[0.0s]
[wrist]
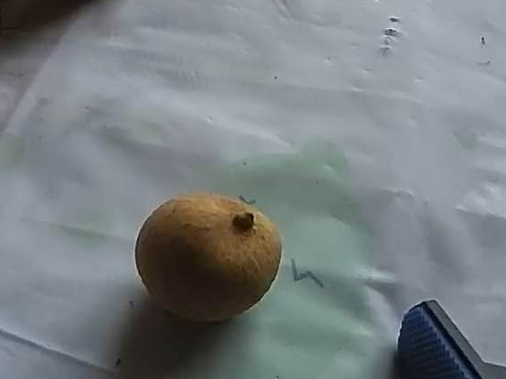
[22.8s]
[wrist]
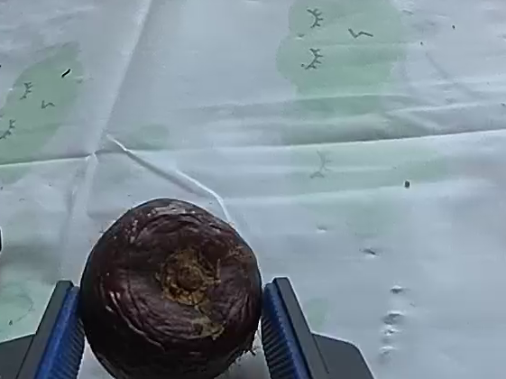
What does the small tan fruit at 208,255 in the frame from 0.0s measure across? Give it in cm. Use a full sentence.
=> The span of the small tan fruit at 208,255 in the frame from 0.0s from edge to edge is 2.8cm.
